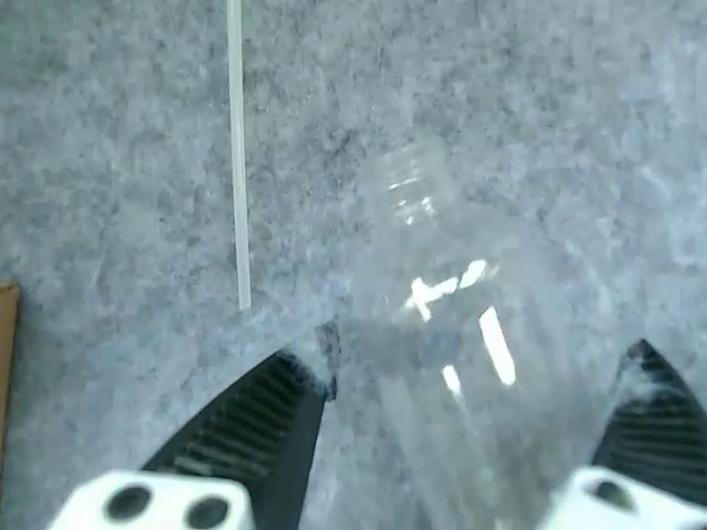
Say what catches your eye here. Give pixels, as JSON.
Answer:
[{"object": "clear bottle", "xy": [442, 330]}]

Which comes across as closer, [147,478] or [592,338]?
[147,478]

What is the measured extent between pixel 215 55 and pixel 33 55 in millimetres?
47

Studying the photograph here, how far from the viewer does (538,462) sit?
0.134 m

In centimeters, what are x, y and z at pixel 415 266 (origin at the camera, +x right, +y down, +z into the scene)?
(1.6, 0.1, 12.8)

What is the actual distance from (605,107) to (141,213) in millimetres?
118

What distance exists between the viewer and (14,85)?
12.7 cm

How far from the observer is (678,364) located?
0.416 feet

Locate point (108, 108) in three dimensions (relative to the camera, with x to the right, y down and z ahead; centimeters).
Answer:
(-6.2, -3.9, 12.7)

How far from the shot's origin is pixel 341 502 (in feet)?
0.458

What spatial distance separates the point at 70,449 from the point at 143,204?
0.245 ft

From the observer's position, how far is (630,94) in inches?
4.62

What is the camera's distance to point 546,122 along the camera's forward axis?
0.120 metres

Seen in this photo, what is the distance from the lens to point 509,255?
125 mm

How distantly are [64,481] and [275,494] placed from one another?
9.5 cm

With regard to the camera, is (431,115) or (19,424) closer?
(431,115)

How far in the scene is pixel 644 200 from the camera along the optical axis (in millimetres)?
121

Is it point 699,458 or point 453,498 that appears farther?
point 453,498
